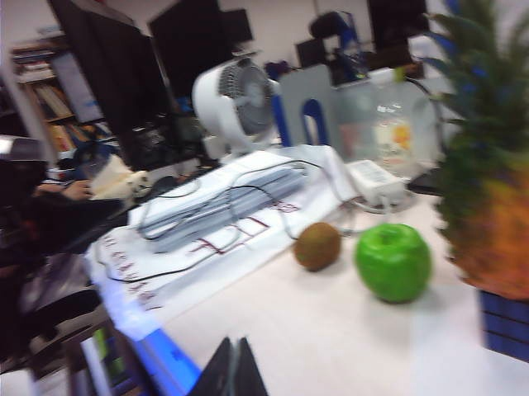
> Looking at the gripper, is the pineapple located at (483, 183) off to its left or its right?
right
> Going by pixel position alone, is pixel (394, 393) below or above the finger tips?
below
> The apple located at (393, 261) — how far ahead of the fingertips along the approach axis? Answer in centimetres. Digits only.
22.0
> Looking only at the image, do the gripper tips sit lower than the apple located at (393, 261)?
yes
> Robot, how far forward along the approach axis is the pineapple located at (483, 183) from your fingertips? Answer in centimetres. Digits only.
15.5
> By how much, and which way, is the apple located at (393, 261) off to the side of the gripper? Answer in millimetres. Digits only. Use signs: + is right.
+125
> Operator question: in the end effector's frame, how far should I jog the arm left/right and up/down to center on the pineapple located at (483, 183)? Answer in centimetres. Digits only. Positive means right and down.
[+14.5, +3.9]
